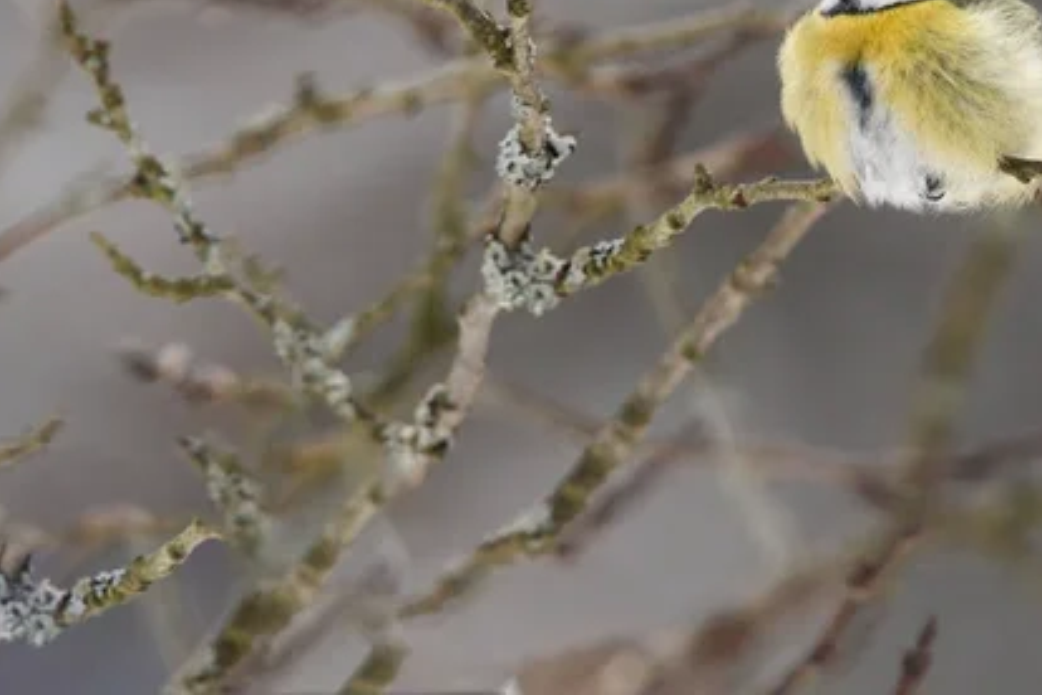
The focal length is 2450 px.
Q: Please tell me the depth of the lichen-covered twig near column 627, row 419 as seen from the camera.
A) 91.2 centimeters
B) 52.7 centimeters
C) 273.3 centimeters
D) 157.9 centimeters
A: B
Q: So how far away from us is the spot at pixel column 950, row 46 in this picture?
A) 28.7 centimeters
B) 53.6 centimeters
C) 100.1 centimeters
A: B
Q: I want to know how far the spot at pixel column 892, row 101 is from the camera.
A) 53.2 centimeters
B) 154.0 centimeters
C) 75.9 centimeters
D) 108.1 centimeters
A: A
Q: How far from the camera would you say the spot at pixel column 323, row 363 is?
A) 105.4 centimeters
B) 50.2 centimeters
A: B
